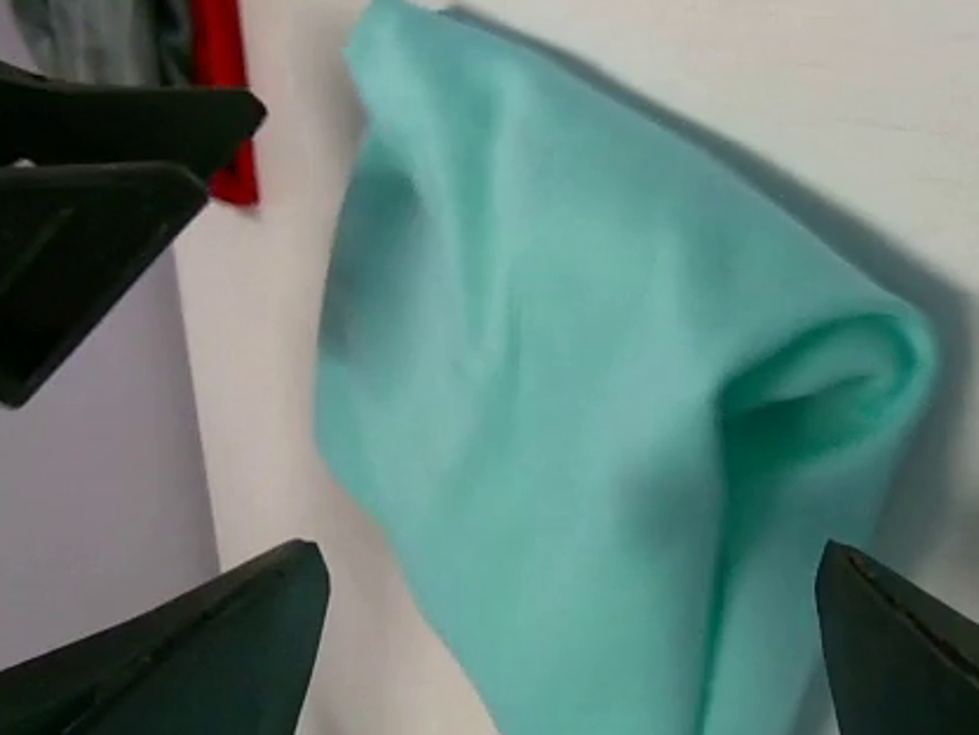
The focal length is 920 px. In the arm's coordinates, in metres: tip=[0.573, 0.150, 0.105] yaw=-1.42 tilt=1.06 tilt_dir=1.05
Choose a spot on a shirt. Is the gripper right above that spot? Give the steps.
Shirt: pixel (611, 513)
Spot straight below the gripper: (845, 481)
Offset right in the picture ≈ -0.044 m
Offset up in the picture ≈ -0.015 m
Picture right, in the arm's axes = (cos(yaw), sin(yaw)) = (cos(-1.42), sin(-1.42)) = (0.150, -0.989)
Picture up, in the arm's axes = (-sin(yaw), cos(yaw)) = (0.989, 0.150)
Move = offset right × picture right + offset up × picture up = -0.044 × (0.150, -0.989) + (-0.015) × (0.989, 0.150) = (-0.021, 0.041) m
Target = tip + move = (0.573, 0.150) + (-0.021, 0.041) = (0.552, 0.191) m
Length of the move = √((-0.021)² + 0.041²) = 0.046 m
Lined up (within 0.02 m)? 0.046 ≥ 0.02, so no
